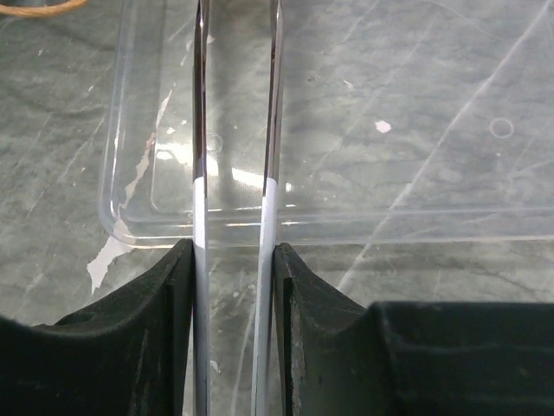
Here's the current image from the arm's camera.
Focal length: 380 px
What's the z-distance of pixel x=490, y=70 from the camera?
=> Depth: 0.200 m.
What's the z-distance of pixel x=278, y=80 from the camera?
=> Depth: 0.205 m.
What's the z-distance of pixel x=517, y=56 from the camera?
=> Depth: 0.202 m.
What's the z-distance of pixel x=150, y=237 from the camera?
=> Depth: 0.186 m.
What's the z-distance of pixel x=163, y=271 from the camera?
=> Depth: 0.109 m.
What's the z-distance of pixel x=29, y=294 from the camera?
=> Depth: 0.182 m.
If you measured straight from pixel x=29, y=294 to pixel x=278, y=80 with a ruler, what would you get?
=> I'd say 0.171 m.
